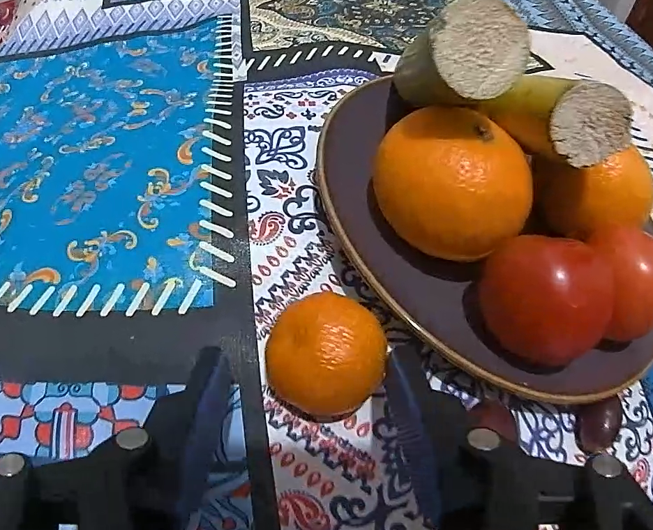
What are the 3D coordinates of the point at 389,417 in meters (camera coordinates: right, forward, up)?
(0.021, 0.136, -0.051)

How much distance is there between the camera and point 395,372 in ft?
0.355

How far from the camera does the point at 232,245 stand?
16.4cm

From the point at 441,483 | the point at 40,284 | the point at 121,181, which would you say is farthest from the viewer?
the point at 121,181

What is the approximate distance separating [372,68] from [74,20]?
26.3 centimetres

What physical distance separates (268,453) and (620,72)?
1.272ft

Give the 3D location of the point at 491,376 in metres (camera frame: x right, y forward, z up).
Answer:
(0.053, 0.128, -0.036)

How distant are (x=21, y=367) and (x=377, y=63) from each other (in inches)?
9.85

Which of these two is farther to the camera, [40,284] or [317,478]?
[40,284]

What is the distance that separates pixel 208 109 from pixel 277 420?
0.152 metres

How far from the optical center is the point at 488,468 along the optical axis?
0.068m

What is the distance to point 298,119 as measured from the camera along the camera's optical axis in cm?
20.1

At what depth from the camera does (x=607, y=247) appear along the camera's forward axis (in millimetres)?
141

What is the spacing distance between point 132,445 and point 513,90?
17.1 centimetres

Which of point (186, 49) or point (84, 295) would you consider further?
point (186, 49)

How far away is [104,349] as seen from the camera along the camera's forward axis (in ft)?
0.440

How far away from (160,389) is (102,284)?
1.93 inches

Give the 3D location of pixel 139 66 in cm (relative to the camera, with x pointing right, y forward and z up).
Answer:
(-12.9, 25.4, 13.7)

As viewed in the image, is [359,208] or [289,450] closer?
[289,450]

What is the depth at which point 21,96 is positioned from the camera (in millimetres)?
251

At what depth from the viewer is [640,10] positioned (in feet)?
4.581

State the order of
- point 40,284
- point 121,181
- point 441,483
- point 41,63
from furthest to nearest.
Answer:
point 41,63 > point 121,181 > point 40,284 > point 441,483

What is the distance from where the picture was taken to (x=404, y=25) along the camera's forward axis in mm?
300
